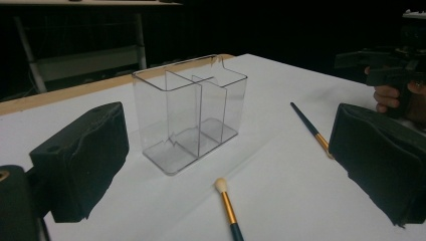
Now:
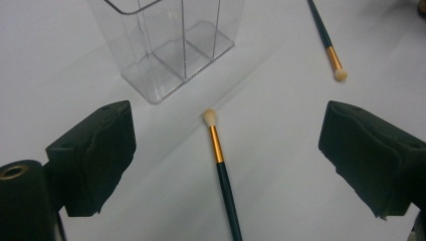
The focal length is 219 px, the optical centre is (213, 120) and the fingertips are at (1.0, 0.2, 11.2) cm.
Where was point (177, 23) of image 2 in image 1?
[194, 116]
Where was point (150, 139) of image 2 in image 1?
[166, 203]
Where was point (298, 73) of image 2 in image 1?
[295, 153]
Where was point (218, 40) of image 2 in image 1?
[225, 130]
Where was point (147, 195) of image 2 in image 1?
out of view
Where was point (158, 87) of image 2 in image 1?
[174, 162]
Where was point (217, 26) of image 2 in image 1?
[223, 121]
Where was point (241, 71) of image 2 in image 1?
[246, 152]
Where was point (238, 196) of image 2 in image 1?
out of view
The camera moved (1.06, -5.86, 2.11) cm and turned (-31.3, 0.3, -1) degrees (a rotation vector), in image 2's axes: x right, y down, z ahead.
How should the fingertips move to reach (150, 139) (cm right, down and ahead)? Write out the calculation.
Match in image 1: (166, 203)
Lens distortion: small
Without the rotation = (166, 203) rotated by (31.3, -0.3, 1) degrees = (167, 78)
Parallax in y = 78 - 139 = -61 px
Pixels from centre = 78 - 120 = -42 px
Depth = (focal length · move down - pixels from centre · move ahead) / parallax = (219 · (-5.86) - (-42) · 2.11) / (-61) = (-1283.34 - (-88.62)) / (-61) = -1194.72 / (-61) = 19.6 cm
Right of the camera = (x - centre x) · depth / focal length = (150 - 213) · 19.6 / 219 = -5.6 cm
Down from the camera = (y - centre y) · depth / focal length = (139 - 120) · 19.6 / 219 = 1.7 cm
From the fingertips = (right, down, depth) - fingertips = (-5.6, 1.7, 19.6) - (1.0, 0.2, 11.2) = (-6.6, 1.5, 8.4) cm
Would closing now pinch that exact spot? no
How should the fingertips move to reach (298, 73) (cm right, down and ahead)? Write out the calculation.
Match in image 1: (295, 153)
Lens distortion: small
Without the rotation = (295, 153) rotated by (31.3, -0.3, 1) degrees = (300, 30)
Parallax in y = 30 - 73 = -43 px
Pixels from centre = 30 - 120 = -90 px
Depth = (focal length · move down - pixels from centre · move ahead) / parallax = (219 · (-5.86) - (-90) · 2.11) / (-43) = (-1283.34 - (-189.9)) / (-43) = -1093.44 / (-43) = 25.4 cm
Right of the camera ≈ 10.0 cm
Down from the camera ≈ -5.5 cm
From the fingertips = (right, down, depth) - fingertips = (10.0, -5.5, 25.4) - (1.0, 0.2, 11.2) = (9.0, -5.7, 14.2) cm
Would closing now pinch that exact spot? no
